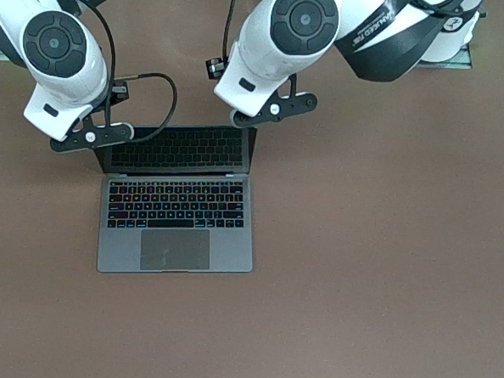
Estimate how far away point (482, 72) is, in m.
1.240
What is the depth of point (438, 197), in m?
1.142
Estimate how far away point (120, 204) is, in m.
1.130
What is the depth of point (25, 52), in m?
0.601
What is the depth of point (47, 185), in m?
1.153
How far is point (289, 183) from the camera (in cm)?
115.4
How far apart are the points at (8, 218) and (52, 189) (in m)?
0.106
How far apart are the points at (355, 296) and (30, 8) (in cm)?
77.0
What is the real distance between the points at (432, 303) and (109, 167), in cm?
70.2
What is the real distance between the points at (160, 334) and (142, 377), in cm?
8.6
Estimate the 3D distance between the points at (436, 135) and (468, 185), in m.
0.128
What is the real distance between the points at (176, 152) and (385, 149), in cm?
44.6
